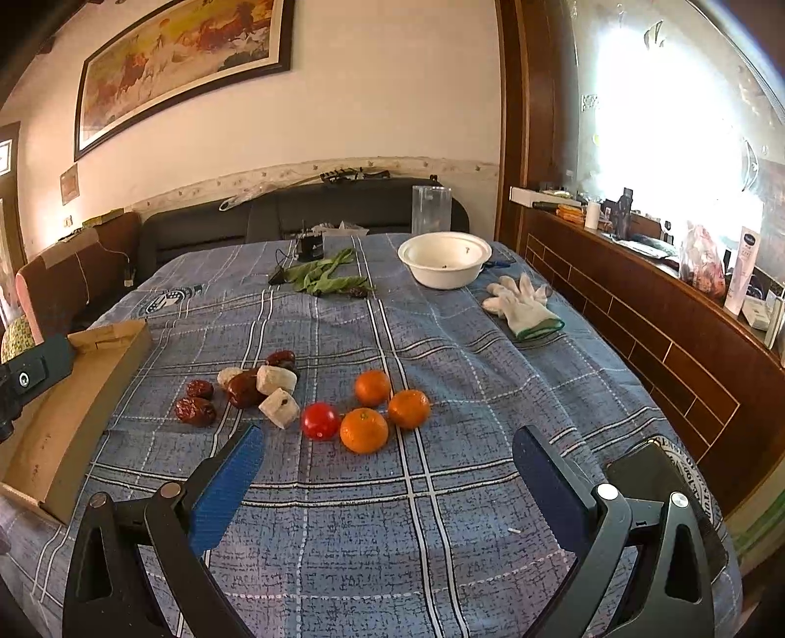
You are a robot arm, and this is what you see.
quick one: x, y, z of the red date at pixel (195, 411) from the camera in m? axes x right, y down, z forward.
(-0.169, 0.063, 0.220)
